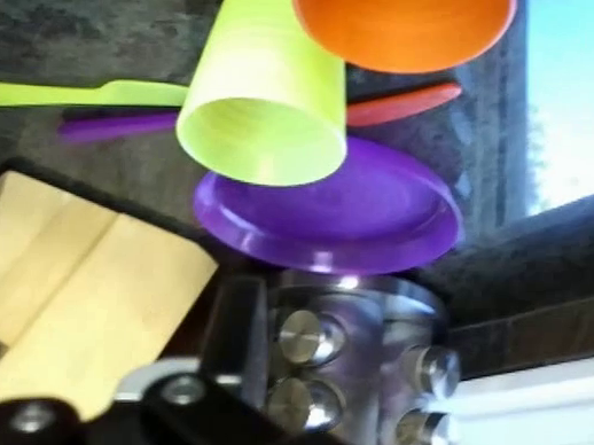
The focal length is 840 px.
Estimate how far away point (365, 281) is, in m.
0.679
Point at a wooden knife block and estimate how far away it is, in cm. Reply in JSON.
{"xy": [71, 278], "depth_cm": 61.0}
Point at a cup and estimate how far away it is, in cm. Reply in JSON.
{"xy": [259, 123], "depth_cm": 40.2}
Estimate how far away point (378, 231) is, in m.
0.618
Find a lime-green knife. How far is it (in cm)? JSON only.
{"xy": [126, 92], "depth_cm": 50.0}
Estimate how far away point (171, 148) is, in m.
0.565
